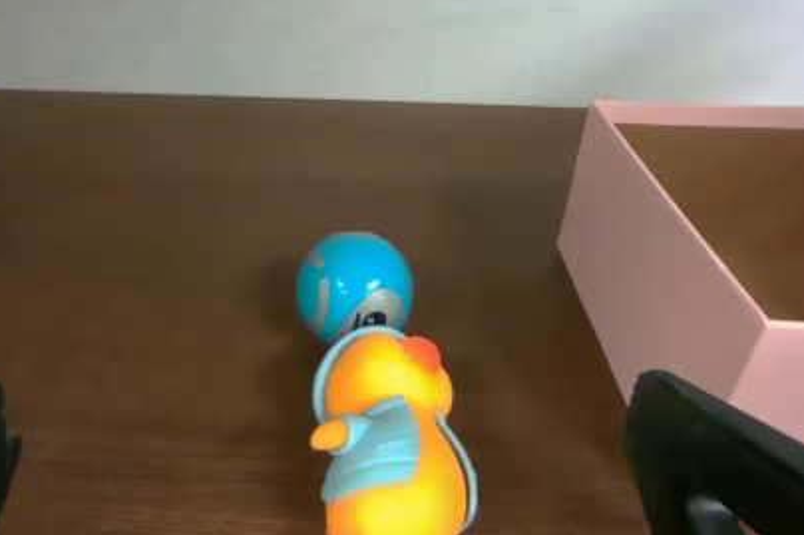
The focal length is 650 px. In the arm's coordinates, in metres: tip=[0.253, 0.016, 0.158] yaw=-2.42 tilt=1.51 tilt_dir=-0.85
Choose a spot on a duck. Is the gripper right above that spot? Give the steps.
Duck: pixel (401, 484)
Going straight down, the gripper lands: below the image
Offset right in the image ≈ 0.029 m
Offset up in the image ≈ 0.075 m
Image right, in the arm's axes = (cos(yaw), sin(yaw)) = (cos(-2.42), sin(-2.42)) = (-0.751, -0.661)
Image up, in the arm's axes = (-sin(yaw), cos(yaw)) = (0.661, -0.751)
Move = offset right × image right + offset up × image up = 0.029 × (-0.751, -0.661) + 0.075 × (0.661, -0.751) = (0.028, -0.075) m
New position = tip + move = (0.253, 0.016) + (0.028, -0.075) = (0.281, -0.059) m
Length of the move = √(0.028² + (-0.075)²) = 0.080 m
Lined up (within 0.02 m)? 0.080 ≥ 0.02, so no
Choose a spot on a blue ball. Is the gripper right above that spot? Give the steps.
Blue ball: pixel (353, 275)
Going straight down, the gripper lands: below the image
Offset right in the image ≈ 0.016 m
Offset up in the image ≈ 0.183 m
Image right, in the arm's axes = (cos(yaw), sin(yaw)) = (cos(-2.42), sin(-2.42)) = (-0.751, -0.661)
Image up, in the arm's axes = (-sin(yaw), cos(yaw)) = (0.661, -0.751)
Move = offset right × image right + offset up × image up = 0.016 × (-0.751, -0.661) + 0.183 × (0.661, -0.751) = (0.109, -0.148) m
New position = tip + move = (0.253, 0.016) + (0.109, -0.148) = (0.362, -0.132) m
Length of the move = √(0.109² + (-0.148)²) = 0.184 m
Lined up (within 0.02 m)? 0.184 ≥ 0.02, so no
